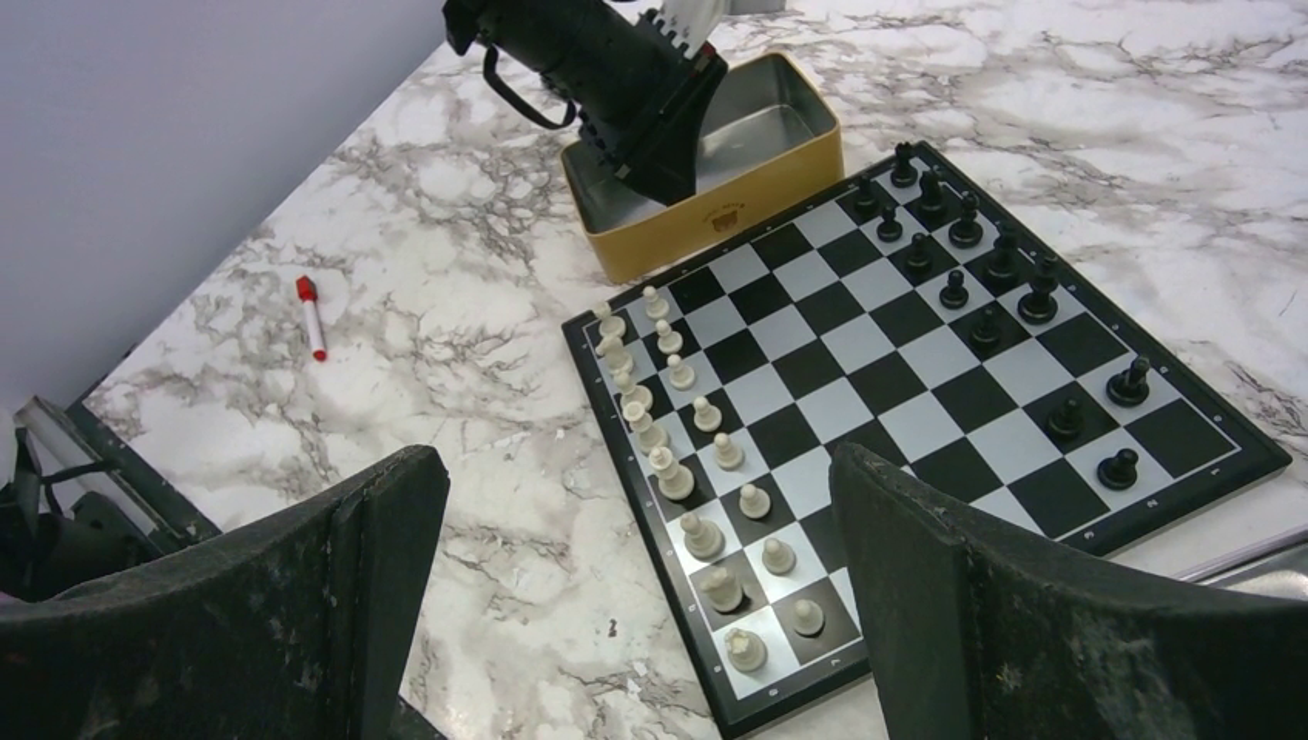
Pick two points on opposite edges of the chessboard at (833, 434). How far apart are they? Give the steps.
Real size ≈ 28.2 cm
Edge pixels: (641, 530), (1107, 299)
Size in the image = sqrt((1107 - 641)^2 + (530 - 299)^2) = 520 px
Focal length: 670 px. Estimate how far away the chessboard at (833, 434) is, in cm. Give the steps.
Distance = focal length * real size / size in the image = 670 * 28.2 / 520 = 36.3 cm
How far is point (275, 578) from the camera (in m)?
0.08
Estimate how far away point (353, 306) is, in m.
0.58
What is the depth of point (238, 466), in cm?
51.3
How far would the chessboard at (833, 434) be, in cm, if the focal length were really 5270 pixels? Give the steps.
Distance = focal length * real size / size in the image = 5270 * 28.2 / 520 = 285.8 cm
